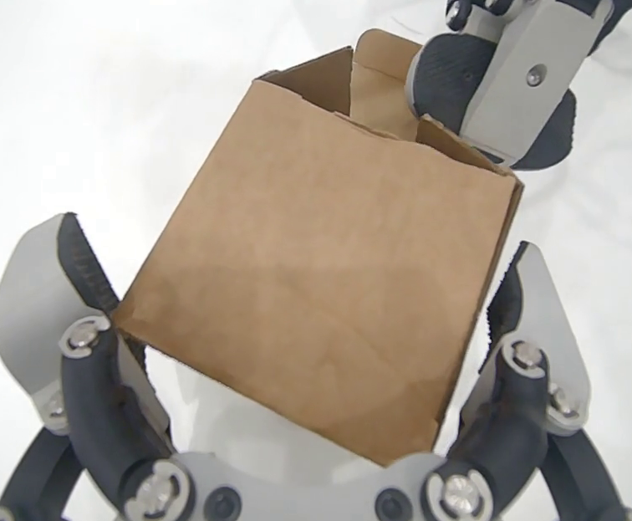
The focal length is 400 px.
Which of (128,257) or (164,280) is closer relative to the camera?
(164,280)

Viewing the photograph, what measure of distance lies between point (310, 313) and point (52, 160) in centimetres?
18.4

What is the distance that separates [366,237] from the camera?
101 millimetres

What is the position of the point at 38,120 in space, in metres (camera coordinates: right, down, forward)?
(-0.152, -0.076, 0.208)

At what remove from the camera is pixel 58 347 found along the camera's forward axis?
0.08 m

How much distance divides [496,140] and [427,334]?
0.07m

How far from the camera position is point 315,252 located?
100 mm

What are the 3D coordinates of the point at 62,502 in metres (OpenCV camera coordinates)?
(-0.049, 0.046, 0.077)

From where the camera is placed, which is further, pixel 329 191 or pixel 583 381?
pixel 329 191

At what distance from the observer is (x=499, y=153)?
122mm

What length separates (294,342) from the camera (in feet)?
0.31

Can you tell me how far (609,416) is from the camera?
16.7 cm

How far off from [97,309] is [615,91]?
0.875ft

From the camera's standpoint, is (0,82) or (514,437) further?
(0,82)

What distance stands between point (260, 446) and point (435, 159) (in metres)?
0.13

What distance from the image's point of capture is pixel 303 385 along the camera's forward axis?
9.3 cm

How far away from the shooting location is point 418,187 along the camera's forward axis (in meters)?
0.10

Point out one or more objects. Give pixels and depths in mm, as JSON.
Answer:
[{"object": "carton", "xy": [337, 264], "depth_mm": 99}]
